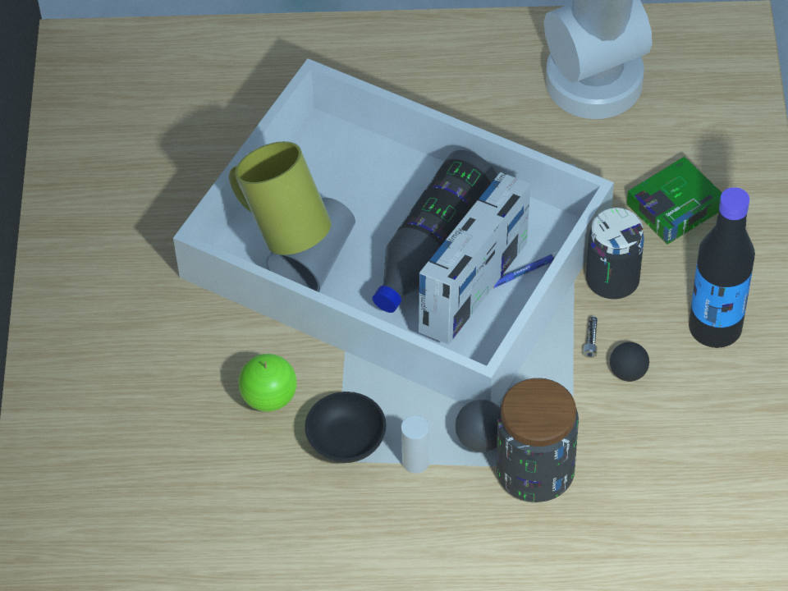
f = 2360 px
How far would I have to move to get from the point at x=213, y=206 to the box @ x=474, y=258 in a straight line? No need to be exact.
Answer:
1 ft.
depth of the point at x=634, y=378
No need to be exact.
Answer:
8 ft.
In three-dimensional space, how far apart are the bottle @ x=723, y=275 and the ball @ x=478, y=425? No need to be exact.
Answer:
1 ft.
How much distance separates the camera from the point at x=378, y=327? No need to be exact.
Answer:
8 ft.
Not the pixel distance, the real one: how far is the point at x=527, y=571 from the point at x=378, y=327? No need to be exact.
Answer:
1 ft.
distance from camera to the ball @ x=478, y=425? No need to be exact.
Answer:
8 ft.
Guess how far the box @ x=474, y=258 is from the lens. No need to be exact.
Answer:
8 ft.
